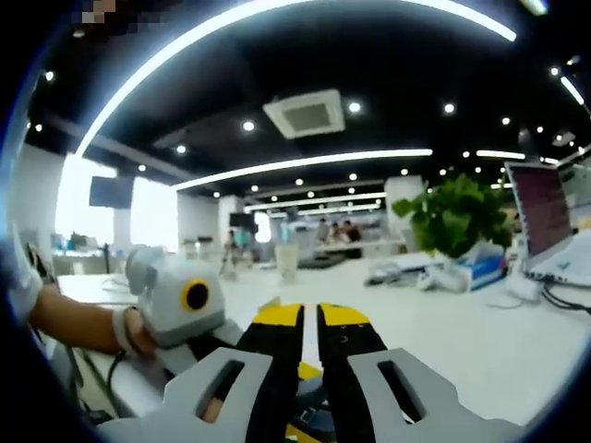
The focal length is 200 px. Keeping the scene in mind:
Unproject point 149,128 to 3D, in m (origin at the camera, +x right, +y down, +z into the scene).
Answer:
(-2.922, -1.595, 2.511)

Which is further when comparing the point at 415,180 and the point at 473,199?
the point at 415,180

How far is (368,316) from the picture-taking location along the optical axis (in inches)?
12.14

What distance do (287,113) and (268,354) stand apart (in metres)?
2.92

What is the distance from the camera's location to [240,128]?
317.5cm

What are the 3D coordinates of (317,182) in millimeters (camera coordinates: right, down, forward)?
(317, -944, 5705)

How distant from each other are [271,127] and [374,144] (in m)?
2.24

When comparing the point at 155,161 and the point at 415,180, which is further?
the point at 415,180

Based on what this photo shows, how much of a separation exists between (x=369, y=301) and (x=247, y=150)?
4199 millimetres

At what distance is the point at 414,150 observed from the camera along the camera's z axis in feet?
13.05

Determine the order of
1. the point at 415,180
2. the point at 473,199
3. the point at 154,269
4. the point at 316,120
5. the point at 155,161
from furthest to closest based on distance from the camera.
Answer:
1. the point at 415,180
2. the point at 155,161
3. the point at 316,120
4. the point at 473,199
5. the point at 154,269

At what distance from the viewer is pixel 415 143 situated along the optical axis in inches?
148.29

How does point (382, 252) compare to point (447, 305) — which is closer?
point (447, 305)

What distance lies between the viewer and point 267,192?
19.340 ft

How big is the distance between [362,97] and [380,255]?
2413 millimetres

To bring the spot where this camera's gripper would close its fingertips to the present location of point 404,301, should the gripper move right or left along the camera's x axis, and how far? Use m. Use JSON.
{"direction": "right", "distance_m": 0.194}

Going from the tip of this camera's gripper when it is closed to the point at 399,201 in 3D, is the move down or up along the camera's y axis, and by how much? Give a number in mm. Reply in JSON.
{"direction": "up", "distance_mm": 92}

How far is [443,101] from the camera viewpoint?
2248mm

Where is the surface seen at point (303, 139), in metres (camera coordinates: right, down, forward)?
(-0.061, -1.521, 3.810)

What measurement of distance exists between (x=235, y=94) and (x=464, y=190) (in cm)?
290.1

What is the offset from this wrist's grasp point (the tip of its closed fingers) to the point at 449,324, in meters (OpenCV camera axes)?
(0.200, 0.107, 0.071)

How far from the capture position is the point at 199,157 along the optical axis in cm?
398.9

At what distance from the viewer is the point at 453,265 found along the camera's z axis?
35.3cm

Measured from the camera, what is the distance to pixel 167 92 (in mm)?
1877

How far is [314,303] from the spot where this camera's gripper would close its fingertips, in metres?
0.32

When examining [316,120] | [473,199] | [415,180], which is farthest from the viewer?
[415,180]

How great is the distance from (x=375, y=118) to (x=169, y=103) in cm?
344.9
